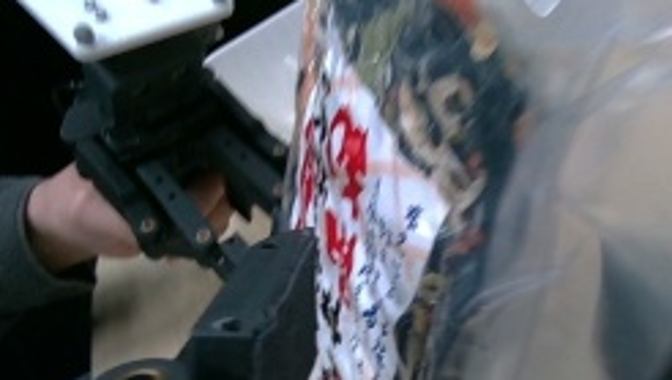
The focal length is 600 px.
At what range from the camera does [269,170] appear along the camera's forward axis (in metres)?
0.270

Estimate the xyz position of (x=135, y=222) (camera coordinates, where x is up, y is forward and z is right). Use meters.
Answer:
(-0.014, 0.246, -0.079)

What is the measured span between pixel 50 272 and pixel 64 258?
0.50 inches

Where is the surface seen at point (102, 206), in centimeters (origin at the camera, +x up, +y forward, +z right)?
(-0.9, 30.8, -11.5)

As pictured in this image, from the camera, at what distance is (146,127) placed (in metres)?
0.268

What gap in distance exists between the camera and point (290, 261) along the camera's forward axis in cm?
9.4

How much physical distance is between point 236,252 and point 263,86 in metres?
0.285

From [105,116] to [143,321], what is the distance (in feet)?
0.623

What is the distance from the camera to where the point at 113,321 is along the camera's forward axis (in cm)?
42.9

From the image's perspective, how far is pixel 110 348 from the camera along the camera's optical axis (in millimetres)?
402

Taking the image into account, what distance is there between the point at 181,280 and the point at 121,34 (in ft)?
0.752

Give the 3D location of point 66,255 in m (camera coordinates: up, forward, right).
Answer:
(-0.037, 0.345, -0.148)

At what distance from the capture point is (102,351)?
1.323 feet

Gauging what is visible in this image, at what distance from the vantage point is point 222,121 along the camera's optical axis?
28.5cm

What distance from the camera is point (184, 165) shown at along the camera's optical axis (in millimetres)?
280

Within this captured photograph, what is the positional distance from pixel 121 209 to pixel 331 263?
13.4cm

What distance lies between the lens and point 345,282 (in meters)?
0.145
